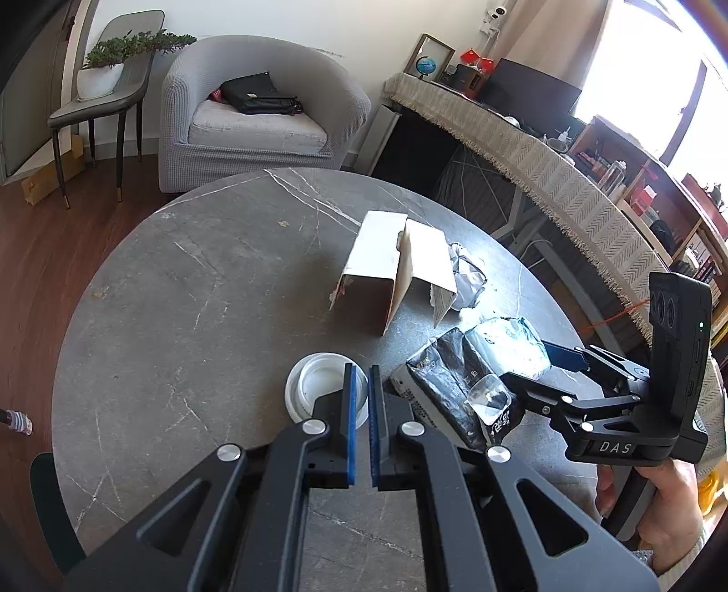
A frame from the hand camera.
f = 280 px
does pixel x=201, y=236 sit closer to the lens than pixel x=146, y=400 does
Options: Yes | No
No
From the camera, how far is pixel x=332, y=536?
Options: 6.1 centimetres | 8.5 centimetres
8.5 centimetres
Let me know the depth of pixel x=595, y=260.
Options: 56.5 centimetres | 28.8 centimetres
56.5 centimetres
